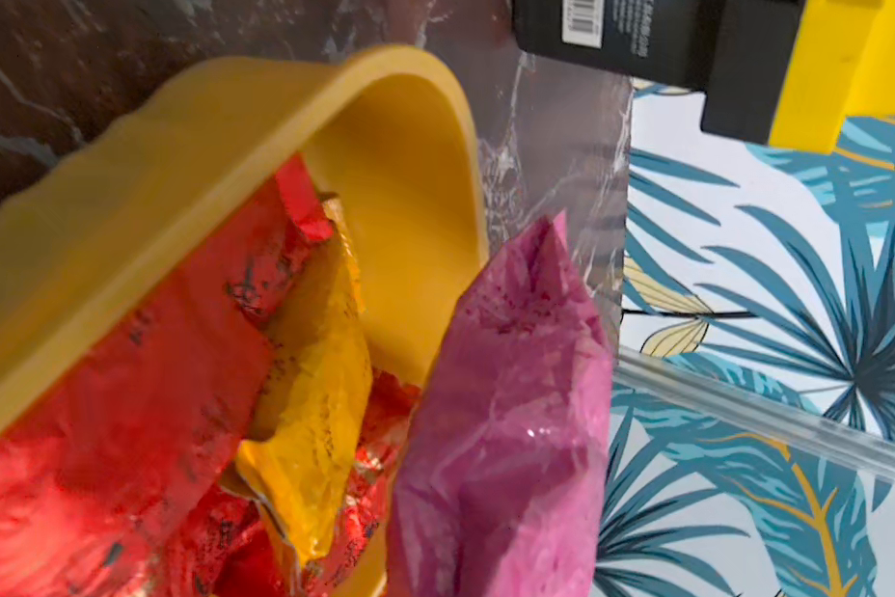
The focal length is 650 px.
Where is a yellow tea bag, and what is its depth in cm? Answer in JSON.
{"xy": [293, 463], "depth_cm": 17.0}
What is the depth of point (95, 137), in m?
0.16
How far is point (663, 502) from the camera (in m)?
0.84
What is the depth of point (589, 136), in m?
0.48
